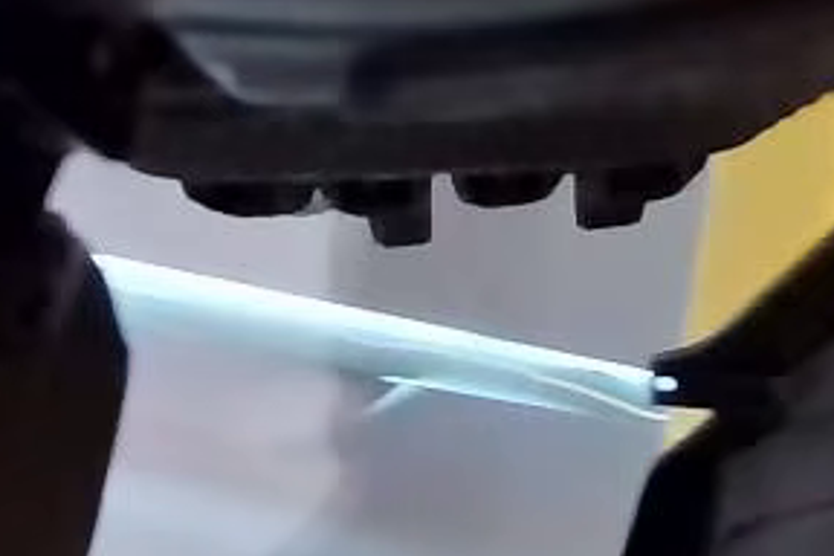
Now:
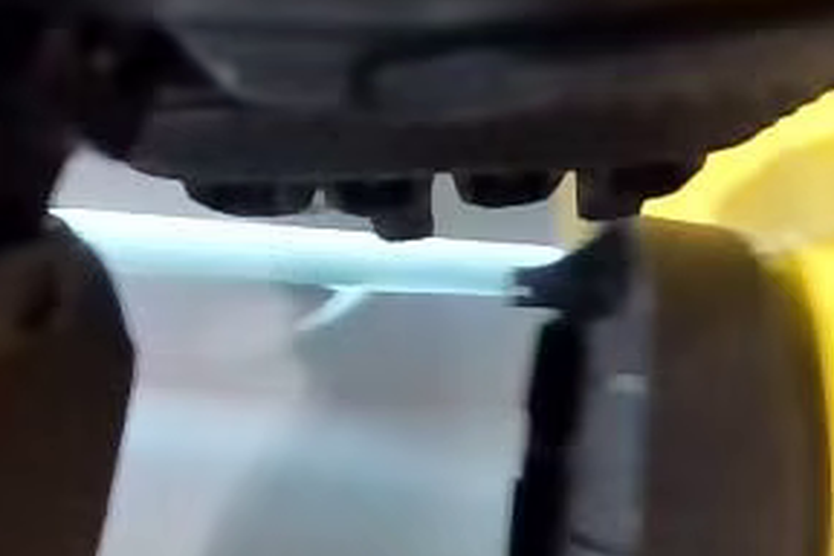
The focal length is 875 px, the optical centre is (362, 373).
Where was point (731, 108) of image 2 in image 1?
on the gripper
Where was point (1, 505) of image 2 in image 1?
on the gripper
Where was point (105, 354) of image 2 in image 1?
on the gripper
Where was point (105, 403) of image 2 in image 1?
on the gripper
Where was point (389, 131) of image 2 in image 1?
on the gripper
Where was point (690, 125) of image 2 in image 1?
on the gripper
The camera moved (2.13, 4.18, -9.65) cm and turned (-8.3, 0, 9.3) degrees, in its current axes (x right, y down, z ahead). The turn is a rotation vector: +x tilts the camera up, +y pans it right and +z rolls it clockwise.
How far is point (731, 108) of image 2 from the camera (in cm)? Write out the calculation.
Match in image 1: it moves with the camera, so can't triangulate
Depth by eye ≈ 6.6 cm
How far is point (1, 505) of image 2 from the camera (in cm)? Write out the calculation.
Match in image 1: it moves with the camera, so can't triangulate
Depth by eye ≈ 6.1 cm
